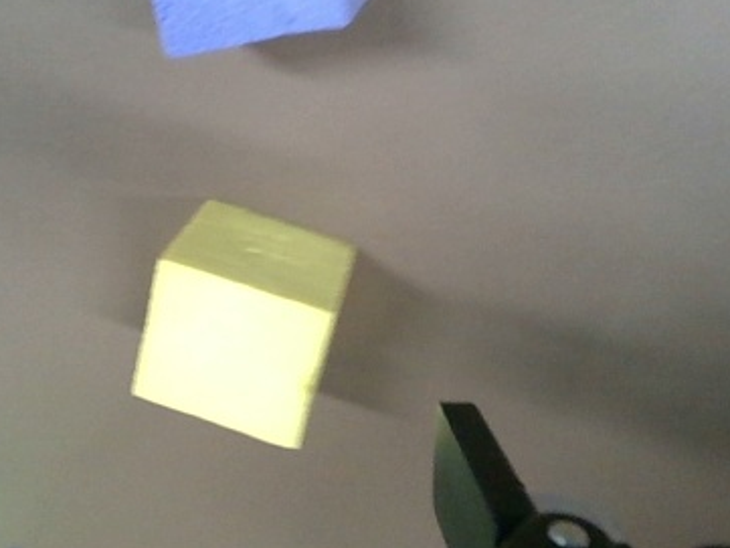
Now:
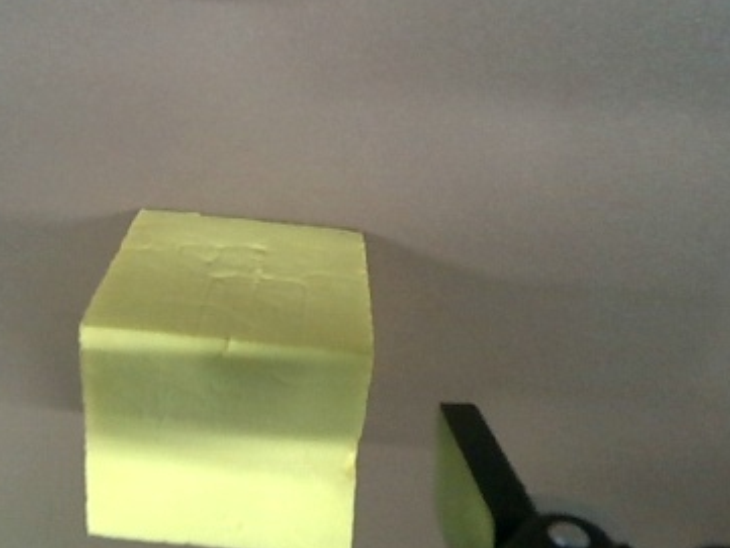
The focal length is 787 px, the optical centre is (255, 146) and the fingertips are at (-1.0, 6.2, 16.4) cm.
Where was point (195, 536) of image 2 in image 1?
[199, 411]
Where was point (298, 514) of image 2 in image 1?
[267, 410]
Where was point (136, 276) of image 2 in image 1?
[198, 238]
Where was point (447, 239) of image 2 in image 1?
[412, 262]
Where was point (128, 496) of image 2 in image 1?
[163, 373]
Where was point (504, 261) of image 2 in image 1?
[449, 286]
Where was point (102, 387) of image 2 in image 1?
[163, 299]
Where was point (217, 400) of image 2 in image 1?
[232, 324]
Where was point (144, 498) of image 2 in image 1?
[172, 377]
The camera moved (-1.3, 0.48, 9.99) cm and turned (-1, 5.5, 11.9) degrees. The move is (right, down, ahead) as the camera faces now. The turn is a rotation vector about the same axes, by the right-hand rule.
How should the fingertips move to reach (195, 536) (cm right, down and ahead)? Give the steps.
In image 1: (199, 411)
Lens distortion: small
Corrected for the turn = (199, 411) rotated by (1, -5.5, -11.9) degrees = (178, 412)
Parallax in y = 412 - 536 = -124 px
Pixels from centre = 412 - 146 = 266 px
Depth = (focal length × move down - pixels from centre × move ahead) / parallax = (787 × 0.48 - 266 × 9.99) / (-124) = (377.76 - 2657.34) / (-124) = -2279.58 / (-124) = 18.4 cm
Right of the camera = (x - centre x) × depth / focal length = (195 - 255) × 18.4 / 787 = -1.4 cm
Down from the camera = (y - centre y) × depth / focal length = (536 - 146) × 18.4 / 787 = 9.1 cm
Offset = (right, down, depth) - fingertips = (-1.4, 9.1, 18.4) - (-1.0, 6.2, 16.4) = (-0.4, 2.9, 2.0) cm
Between the fingers? no
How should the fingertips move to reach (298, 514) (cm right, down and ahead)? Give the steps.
In image 1: (267, 410)
Lens distortion: small
Corrected for the turn = (267, 410) rotated by (1, -5.5, -11.9) degrees = (245, 395)
Parallax in y = 395 - 514 = -119 px
Pixels from centre = 395 - 146 = 249 px
Depth = (focal length × move down - pixels from centre × move ahead) / parallax = (787 × 0.48 - 249 × 9.99) / (-119) = (377.76 - 2487.51) / (-119) = -2109.75 / (-119) = 17.7 cm
Right of the camera = (x - centre x) × depth / focal length = (298 - 255) × 17.7 / 787 = 1.0 cm
Down from the camera = (y - centre y) × depth / focal length = (514 - 146) × 17.7 / 787 = 8.3 cm
Offset = (right, down, depth) - fingertips = (1.0, 8.3, 17.7) - (-1.0, 6.2, 16.4) = (2.0, 2.1, 1.3) cm
Between the fingers? no
